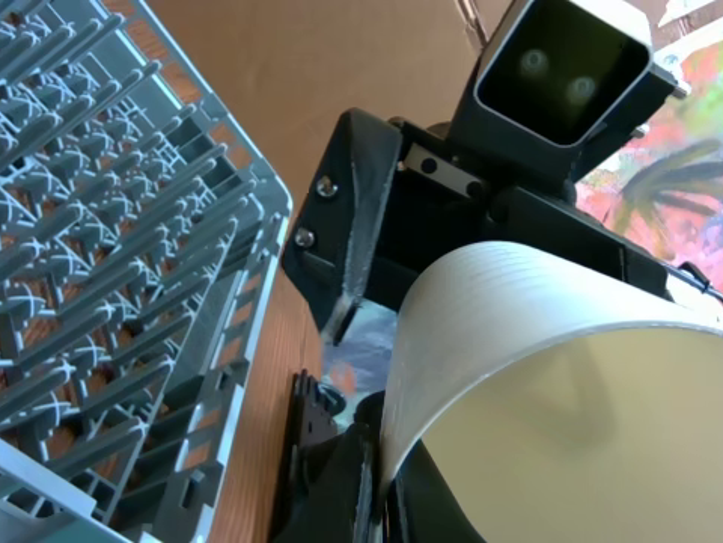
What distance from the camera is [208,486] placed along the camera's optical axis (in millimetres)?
304

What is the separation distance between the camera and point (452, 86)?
832 millimetres

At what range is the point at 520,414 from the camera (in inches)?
5.57

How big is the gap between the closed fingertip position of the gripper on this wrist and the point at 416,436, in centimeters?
2.1

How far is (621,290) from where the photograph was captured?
0.089 metres

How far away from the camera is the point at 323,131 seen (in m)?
0.855

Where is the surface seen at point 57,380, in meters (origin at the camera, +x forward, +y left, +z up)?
(0.259, 0.157, -0.057)

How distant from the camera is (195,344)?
436 mm

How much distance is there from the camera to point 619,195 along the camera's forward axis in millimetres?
992

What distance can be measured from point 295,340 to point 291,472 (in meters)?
0.211

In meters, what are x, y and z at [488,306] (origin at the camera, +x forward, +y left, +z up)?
(0.097, -0.025, -0.007)

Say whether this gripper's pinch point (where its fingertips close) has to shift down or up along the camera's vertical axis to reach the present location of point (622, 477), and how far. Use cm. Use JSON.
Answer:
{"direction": "down", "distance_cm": 1.8}

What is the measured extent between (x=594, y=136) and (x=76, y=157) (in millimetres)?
426

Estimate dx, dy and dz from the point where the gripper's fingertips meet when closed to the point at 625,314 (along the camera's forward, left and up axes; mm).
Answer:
(-20, -39, 27)

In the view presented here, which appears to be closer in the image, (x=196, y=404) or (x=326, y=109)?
(x=196, y=404)

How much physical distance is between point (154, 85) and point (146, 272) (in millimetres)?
250

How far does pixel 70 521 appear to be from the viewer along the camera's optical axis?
22.8 cm

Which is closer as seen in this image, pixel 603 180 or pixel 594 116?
pixel 594 116

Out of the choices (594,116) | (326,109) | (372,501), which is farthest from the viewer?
(326,109)

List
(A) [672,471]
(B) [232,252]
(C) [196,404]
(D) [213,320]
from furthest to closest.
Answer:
(B) [232,252]
(D) [213,320]
(C) [196,404]
(A) [672,471]

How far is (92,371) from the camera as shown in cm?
37.6

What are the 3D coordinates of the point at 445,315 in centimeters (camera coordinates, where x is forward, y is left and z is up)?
(10.7, -1.9, -1.0)

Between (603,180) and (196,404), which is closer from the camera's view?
(196,404)

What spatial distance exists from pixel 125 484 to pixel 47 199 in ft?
0.775

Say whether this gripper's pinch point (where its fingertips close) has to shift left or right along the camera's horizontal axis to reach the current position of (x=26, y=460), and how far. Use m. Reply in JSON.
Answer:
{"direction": "left", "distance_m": 0.146}

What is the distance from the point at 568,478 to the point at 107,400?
1.058ft

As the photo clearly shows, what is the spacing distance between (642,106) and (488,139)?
0.168 ft
